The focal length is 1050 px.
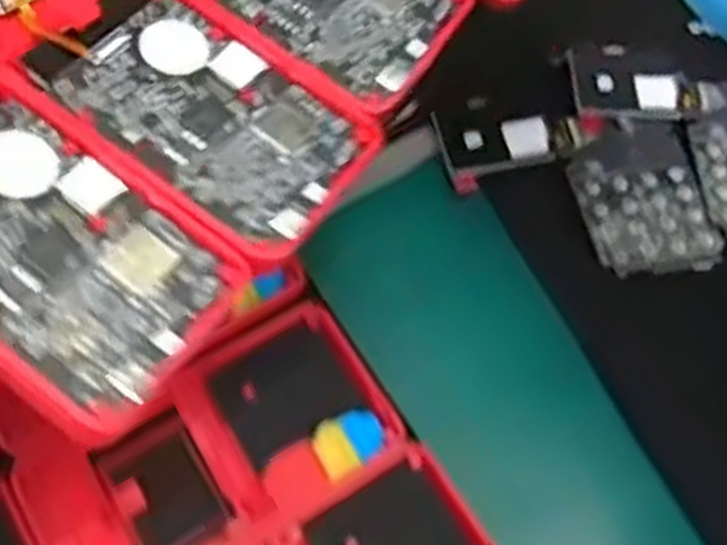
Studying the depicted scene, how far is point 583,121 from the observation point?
46.8 cm

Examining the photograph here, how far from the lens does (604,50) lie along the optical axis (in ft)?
1.58

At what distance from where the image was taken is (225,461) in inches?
14.49

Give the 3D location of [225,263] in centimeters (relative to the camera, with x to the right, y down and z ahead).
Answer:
(-3.6, -0.3, 27.0)

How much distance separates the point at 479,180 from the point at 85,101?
0.21 meters

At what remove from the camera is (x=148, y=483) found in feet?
1.18

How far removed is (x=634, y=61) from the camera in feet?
1.58

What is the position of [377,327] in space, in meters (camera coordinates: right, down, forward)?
(0.006, 0.026, 0.536)

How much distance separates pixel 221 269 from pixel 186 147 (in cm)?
3.8

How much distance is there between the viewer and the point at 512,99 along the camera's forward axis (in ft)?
1.58

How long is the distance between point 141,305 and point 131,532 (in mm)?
124

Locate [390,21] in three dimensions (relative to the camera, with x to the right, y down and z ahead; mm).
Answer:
(8, -78, 320)

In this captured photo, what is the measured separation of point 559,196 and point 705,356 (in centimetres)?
8.5

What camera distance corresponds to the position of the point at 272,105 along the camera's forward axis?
0.984ft

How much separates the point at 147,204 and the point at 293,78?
0.06m

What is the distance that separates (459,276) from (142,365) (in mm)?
294

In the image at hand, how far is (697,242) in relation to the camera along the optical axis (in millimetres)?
447

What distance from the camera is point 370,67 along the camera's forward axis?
313 mm
